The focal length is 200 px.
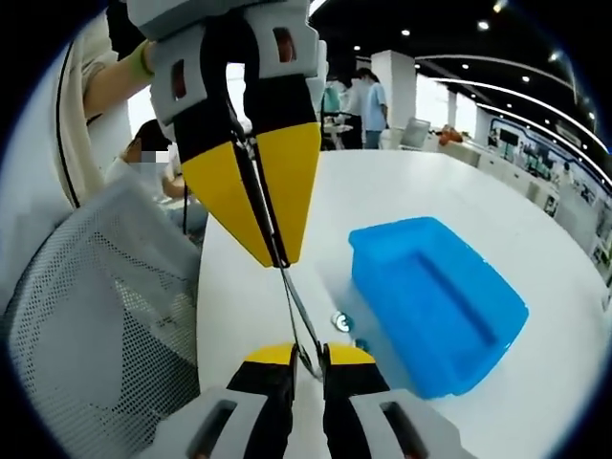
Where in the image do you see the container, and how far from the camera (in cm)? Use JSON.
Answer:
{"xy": [435, 296], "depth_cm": 17.9}

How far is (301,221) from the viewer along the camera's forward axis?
0.07 meters

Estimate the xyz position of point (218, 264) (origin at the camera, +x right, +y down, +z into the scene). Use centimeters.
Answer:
(-11.5, 2.6, 23.9)

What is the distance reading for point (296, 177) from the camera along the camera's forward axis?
0.06 metres

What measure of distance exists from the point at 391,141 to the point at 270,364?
2.64 meters

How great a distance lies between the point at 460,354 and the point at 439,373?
0.218 ft

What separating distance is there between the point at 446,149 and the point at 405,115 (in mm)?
1317

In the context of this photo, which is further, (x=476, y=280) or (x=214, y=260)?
(x=214, y=260)

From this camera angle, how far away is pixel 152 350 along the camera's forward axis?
121 millimetres

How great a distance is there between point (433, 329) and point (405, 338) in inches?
1.98

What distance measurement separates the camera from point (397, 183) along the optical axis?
446mm

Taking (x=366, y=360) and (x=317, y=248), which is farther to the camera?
(x=317, y=248)

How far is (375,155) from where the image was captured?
2.261ft

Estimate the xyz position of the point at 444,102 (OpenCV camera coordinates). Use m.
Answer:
(3.482, -3.624, 3.333)

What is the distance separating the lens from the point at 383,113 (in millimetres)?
1748

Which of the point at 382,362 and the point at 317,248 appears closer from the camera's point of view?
the point at 382,362

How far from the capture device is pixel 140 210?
0.18 metres

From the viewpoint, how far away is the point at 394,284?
19.9cm
